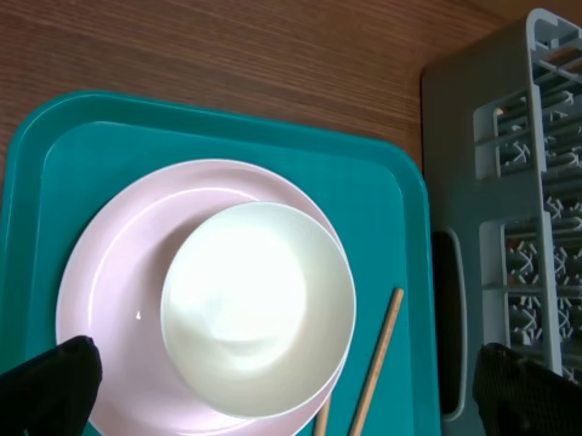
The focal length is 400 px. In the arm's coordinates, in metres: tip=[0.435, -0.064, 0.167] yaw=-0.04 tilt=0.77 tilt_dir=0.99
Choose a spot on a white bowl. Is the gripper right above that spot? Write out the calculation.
White bowl: at (258, 297)
Going straight down, the gripper lands at: (167, 316)
Gap right in the image ≈ 0.062 m
Gap up in the image ≈ 0.011 m
Image right, in the arm's axes = (cos(yaw), sin(yaw)) = (cos(-0.04), sin(-0.04)) = (0.999, -0.040)
Image up, in the arm's axes = (-sin(yaw), cos(yaw)) = (0.040, 0.999)
Move = gap right * image right + gap up * image up = 0.062 * (0.999, -0.040) + 0.011 * (0.040, 0.999) = (0.062, 0.009) m
Goal = tip + move = (0.435, -0.064) + (0.062, 0.009) = (0.497, -0.055) m
Distance to move = sqrt(0.062^2 + 0.009^2) = 0.063 m
Lined up (within 0.02 m)? 0.063 >= 0.02, so no
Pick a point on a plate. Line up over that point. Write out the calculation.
Plate: at (140, 228)
Going straight down, the gripper lands at: (167, 316)
Gap right in the image ≈ -0.019 m
Gap up in the image ≈ 0.052 m
Image right, in the arm's axes = (cos(yaw), sin(yaw)) = (cos(-0.04), sin(-0.04)) = (0.999, -0.040)
Image up, in the arm's axes = (-sin(yaw), cos(yaw)) = (0.040, 0.999)
Move = gap right * image right + gap up * image up = -0.019 * (0.999, -0.040) + 0.052 * (0.040, 0.999) = (-0.017, 0.053) m
Goal = tip + move = (0.435, -0.064) + (-0.017, 0.053) = (0.418, -0.011) m
Distance to move = sqrt((-0.017)^2 + 0.053^2) = 0.056 m
Lined up already (within 0.02 m)? 0.056 >= 0.02, so no
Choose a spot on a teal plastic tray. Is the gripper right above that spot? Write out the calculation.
Teal plastic tray: at (97, 138)
Going straight down, the gripper lands at: (167, 316)
Gap right in the image ≈ -0.047 m
Gap up in the image ≈ 0.108 m
Image right, in the arm's axes = (cos(yaw), sin(yaw)) = (cos(-0.04), sin(-0.04)) = (0.999, -0.040)
Image up, in the arm's axes = (-sin(yaw), cos(yaw)) = (0.040, 0.999)
Move = gap right * image right + gap up * image up = -0.047 * (0.999, -0.040) + 0.108 * (0.040, 0.999) = (-0.043, 0.110) m
Goal = tip + move = (0.435, -0.064) + (-0.043, 0.110) = (0.392, 0.046) m
Distance to move = sqrt((-0.043)^2 + 0.110^2) = 0.118 m
Lined up (within 0.02 m)? 0.118 >= 0.02, so no
